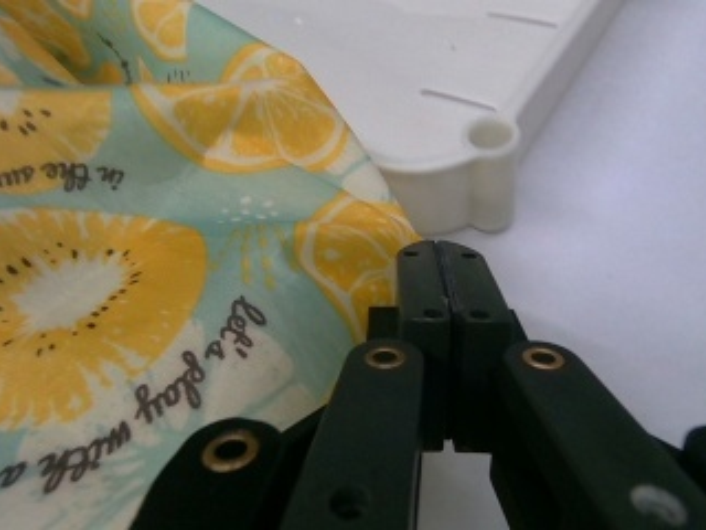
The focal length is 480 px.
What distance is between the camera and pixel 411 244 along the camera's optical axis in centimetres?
11.8

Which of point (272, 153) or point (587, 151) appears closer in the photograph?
point (272, 153)

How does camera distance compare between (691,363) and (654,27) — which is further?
(654,27)

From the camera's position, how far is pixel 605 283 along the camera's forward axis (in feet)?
0.459

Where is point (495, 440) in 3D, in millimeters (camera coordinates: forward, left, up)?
(78, -24, -29)

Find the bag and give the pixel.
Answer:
[93,274]

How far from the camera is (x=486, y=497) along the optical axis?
0.383ft

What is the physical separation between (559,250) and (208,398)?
4.44 inches

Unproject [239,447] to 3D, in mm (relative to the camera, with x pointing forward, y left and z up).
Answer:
(62, 14, -23)

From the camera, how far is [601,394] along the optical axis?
0.061 m

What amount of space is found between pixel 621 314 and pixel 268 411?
10.3 centimetres

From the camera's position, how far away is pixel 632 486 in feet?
0.153

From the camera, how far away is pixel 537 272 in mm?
148

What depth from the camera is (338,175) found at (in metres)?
0.134

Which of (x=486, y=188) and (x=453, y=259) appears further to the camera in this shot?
(x=486, y=188)

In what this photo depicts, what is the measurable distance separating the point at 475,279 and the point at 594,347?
0.063 m

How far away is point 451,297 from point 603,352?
0.071 metres

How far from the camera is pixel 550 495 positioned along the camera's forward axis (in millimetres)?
61
